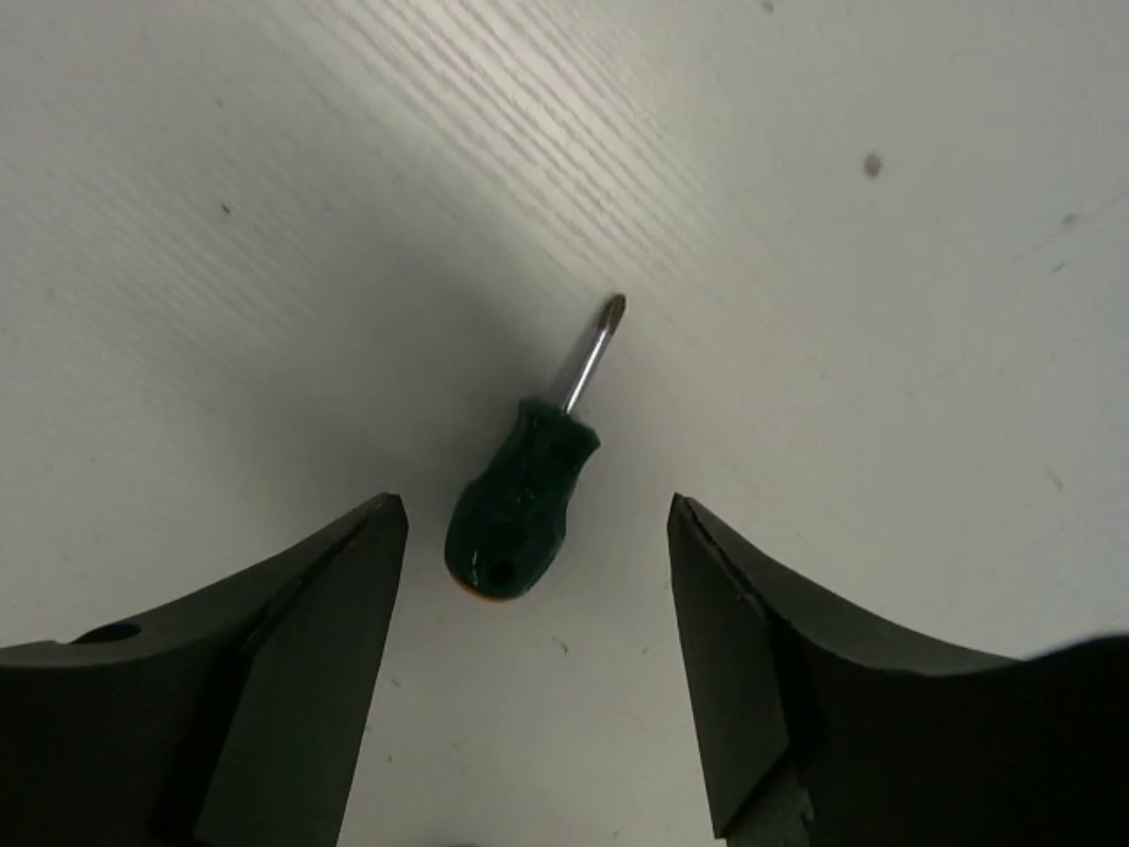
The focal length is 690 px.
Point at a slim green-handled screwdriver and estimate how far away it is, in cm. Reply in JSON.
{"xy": [507, 521], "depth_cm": 19.8}
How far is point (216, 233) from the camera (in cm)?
18.7
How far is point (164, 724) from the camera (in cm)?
6.1
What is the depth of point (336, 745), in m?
0.108
